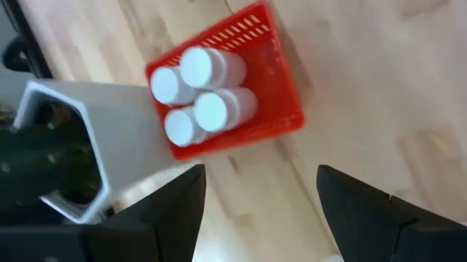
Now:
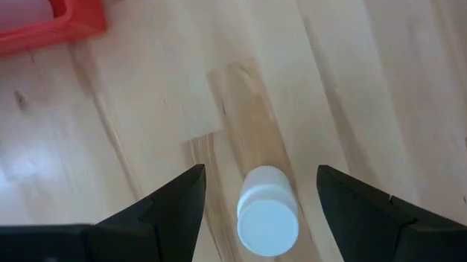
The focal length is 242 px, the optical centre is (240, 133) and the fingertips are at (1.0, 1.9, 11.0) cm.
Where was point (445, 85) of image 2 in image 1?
out of view
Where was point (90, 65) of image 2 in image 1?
[288, 141]
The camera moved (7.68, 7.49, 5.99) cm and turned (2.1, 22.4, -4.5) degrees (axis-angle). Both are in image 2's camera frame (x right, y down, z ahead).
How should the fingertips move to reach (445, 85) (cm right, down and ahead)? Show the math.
Match in image 1: out of view, so can't triangulate
Depth by eye ≈ 19.3 cm
Right of the camera ≈ 16.6 cm
Down from the camera ≈ -3.8 cm
Offset = (right, down, depth) − fingertips = (16.6, -3.8, 19.3) − (1.0, 1.9, 11.0) = (15.6, -5.7, 8.3) cm
Between the fingers? no
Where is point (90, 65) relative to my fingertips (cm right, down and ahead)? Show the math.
Match in image 1: (288, 141)
Lens distortion: small
With the camera's turn undone = (288, 141) rotated by (-2.1, -22.4, 4.5) degrees = (191, 150)
Disparity in x = 191 − 90 = 101 px
Pixels from centre = 191 − 240 = -49 px
Depth = (focal length × move right − pixels from centre × move ahead) / disparity = (242 × 7.68 − (-49) × 5.99) / 101 = (1858.56 − (-293.51)) / 101 = 2152.07 / 101 = 21.3 cm
Right of the camera ≈ -13.4 cm
Down from the camera ≈ -6.0 cm
Offset = (right, down, depth) − fingertips = (-13.4, -6.0, 21.3) − (1.0, 1.9, 11.0) = (-14.4, -7.9, 10.3) cm
Between the fingers? no
